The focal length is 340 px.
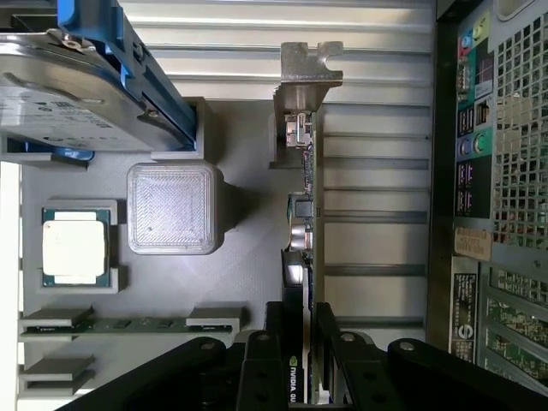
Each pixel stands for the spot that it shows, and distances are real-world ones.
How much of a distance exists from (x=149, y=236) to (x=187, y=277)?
0.475 ft

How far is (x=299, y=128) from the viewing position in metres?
0.171

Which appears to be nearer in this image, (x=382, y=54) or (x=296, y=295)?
(x=296, y=295)

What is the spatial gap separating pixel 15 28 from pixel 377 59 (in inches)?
8.76

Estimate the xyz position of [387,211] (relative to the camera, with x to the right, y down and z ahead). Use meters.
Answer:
(0.083, 0.001, 0.249)

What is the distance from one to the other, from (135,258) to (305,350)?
14.6 cm

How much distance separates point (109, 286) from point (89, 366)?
0.214ft

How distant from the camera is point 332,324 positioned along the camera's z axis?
0.130 m

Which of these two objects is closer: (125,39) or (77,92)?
(125,39)

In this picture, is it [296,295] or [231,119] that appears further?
[231,119]

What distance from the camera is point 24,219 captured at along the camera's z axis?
240 mm

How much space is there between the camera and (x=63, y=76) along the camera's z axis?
0.110m

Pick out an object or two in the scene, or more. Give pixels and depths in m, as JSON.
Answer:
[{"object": "processor chip", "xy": [74, 247], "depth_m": 0.226}, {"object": "hard drive", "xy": [68, 86], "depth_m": 0.119}, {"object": "memory stick", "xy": [129, 325], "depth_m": 0.233}]

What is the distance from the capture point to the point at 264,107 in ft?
0.798

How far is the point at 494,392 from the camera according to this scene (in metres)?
0.083

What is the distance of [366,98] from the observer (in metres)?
0.248

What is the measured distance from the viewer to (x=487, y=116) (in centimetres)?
19.5

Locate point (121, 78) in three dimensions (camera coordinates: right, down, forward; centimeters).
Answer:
(-5.1, -4.3, 11.2)
